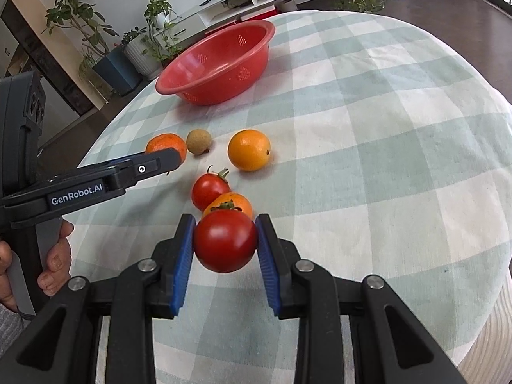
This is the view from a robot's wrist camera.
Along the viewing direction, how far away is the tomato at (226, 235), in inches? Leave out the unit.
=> 4.1
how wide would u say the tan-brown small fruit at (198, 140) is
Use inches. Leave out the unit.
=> 1.1
